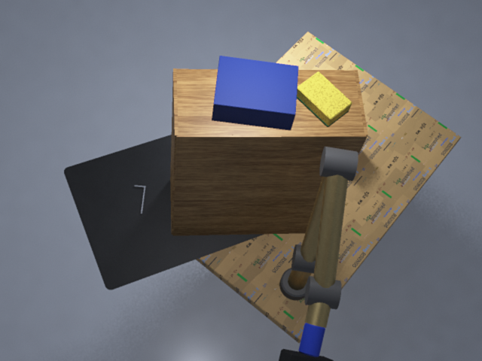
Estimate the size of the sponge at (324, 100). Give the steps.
Real span ≈ 11.0 cm
Edges: (304, 81), (341, 117)
Span in the image = sqrt((341 - 304)^2 + (117 - 81)^2) = 52 px
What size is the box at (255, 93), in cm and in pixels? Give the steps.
Real span ≈ 16.5 cm
Edges: (215, 88), (296, 98)
Span in the image = sqrt((296 - 215)^2 + (98 - 88)^2) = 82 px
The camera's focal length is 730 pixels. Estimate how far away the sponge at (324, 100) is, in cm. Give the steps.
Depth = focal length * real span / span in the image = 730 * 11.0 / 52 = 154.4 cm
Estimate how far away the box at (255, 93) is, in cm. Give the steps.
Depth = focal length * real span / span in the image = 730 * 16.5 / 82 = 146.9 cm
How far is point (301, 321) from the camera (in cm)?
186.7
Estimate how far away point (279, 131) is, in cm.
151.6
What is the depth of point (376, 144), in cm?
213.6
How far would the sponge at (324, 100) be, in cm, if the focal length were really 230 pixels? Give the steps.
Depth = focal length * real span / span in the image = 230 * 11.0 / 52 = 48.7 cm
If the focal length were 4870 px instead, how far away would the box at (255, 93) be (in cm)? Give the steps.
Depth = focal length * real span / span in the image = 4870 * 16.5 / 82 = 979.9 cm
